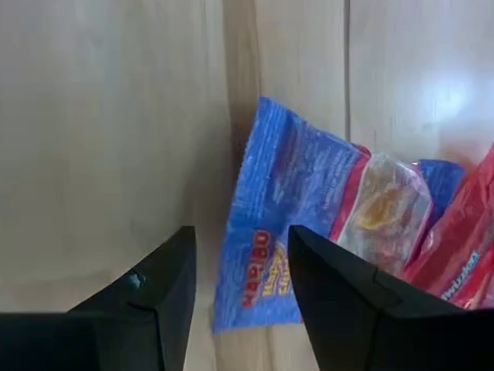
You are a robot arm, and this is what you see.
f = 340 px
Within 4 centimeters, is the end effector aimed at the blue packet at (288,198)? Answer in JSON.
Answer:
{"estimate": true}
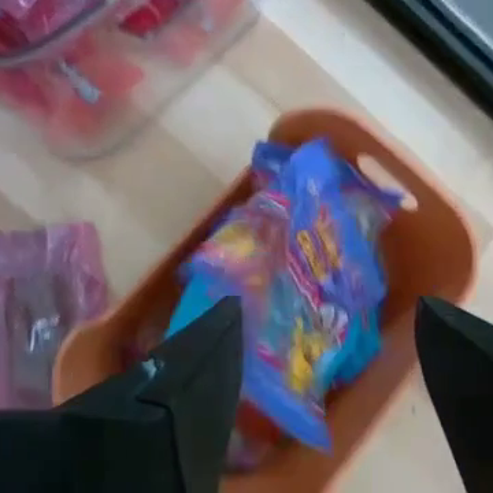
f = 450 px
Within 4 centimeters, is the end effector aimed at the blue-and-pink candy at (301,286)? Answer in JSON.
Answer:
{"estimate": true}
